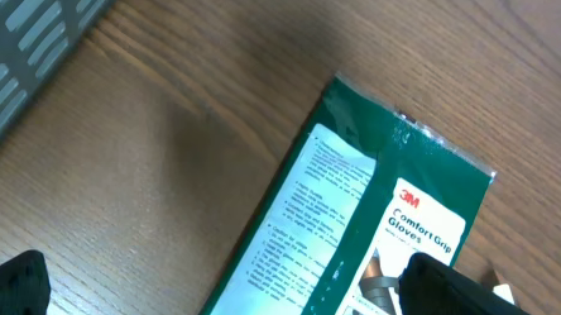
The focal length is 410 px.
Q: Horizontal alignment with the green packet requires moving which way, left or right?
(A) right
(B) left
A: A
Q: how far ahead of the gripper tips is the green packet along its axis
(A) 11.0cm
(B) 5.1cm
(C) 16.3cm
(D) 7.5cm
A: C
